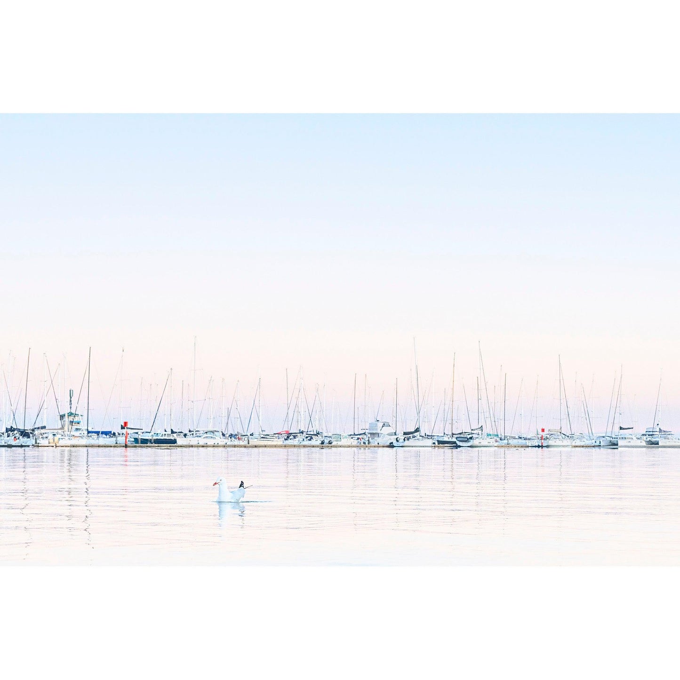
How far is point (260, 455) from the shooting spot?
2462 inches

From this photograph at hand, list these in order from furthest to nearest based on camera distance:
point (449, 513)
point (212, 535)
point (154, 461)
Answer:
point (154, 461)
point (449, 513)
point (212, 535)

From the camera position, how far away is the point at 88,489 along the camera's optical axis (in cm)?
2497

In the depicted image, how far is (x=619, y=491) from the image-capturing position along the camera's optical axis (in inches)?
1019

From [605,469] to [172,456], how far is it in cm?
2880

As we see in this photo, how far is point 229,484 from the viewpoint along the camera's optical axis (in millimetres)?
28828

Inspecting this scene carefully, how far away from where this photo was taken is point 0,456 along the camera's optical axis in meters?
55.3

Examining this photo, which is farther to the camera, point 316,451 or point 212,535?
point 316,451

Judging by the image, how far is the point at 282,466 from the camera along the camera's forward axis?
145ft

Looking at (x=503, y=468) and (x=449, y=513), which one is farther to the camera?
(x=503, y=468)

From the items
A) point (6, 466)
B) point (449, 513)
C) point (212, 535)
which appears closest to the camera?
point (212, 535)

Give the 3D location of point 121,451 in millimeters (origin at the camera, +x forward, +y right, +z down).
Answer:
(71125, -15897, 8086)

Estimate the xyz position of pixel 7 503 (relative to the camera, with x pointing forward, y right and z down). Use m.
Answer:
(20.00, -6.81, 3.35)

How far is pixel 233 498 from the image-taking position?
2045cm

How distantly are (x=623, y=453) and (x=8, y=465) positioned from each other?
50.7m

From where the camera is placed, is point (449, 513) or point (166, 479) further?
point (166, 479)

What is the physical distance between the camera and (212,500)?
22.2 meters

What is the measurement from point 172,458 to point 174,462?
28.3 ft

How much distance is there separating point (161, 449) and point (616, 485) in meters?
55.7

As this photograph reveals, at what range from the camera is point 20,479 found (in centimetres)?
3023

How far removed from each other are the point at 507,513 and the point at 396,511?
6.97 ft

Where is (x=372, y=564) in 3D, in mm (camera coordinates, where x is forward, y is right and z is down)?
(11805, 387, 2712)

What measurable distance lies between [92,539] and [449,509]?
801cm
